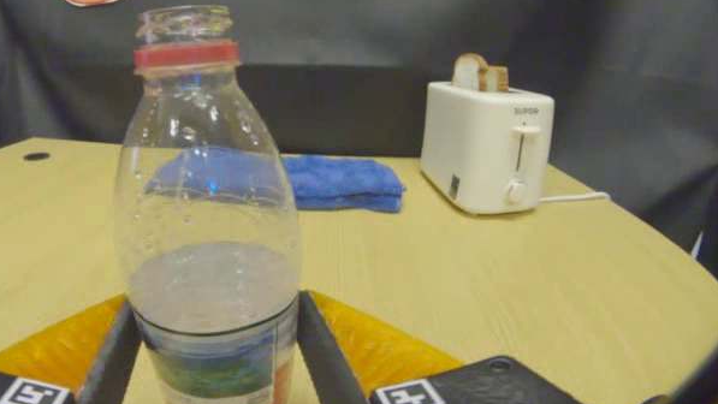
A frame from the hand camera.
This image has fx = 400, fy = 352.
Of the bottle at x=209, y=251 and the spot at pixel x=487, y=149, the one nearer the lens is the bottle at x=209, y=251.
Comparing how far the spot at pixel x=421, y=203 and the tabletop at x=533, y=287 are from the camera, the nearer is the tabletop at x=533, y=287.
From the camera's viewpoint, the farther of the spot at pixel x=212, y=316 and the spot at pixel x=28, y=81 is the spot at pixel x=28, y=81.
The spot at pixel x=249, y=356 sits 0.119 meters from the camera.
Measured point to point, the bottle at x=209, y=251 and the tabletop at x=533, y=287 are 0.335 meters apart.
As the crow flies, the spot at pixel x=212, y=316 to the spot at pixel x=421, y=203 is 0.442 meters.
Taking depth into account, the spot at pixel x=265, y=166 and the spot at pixel x=277, y=307 are 0.051 meters apart.
The spot at pixel x=265, y=166 is at a depth of 0.106 meters.
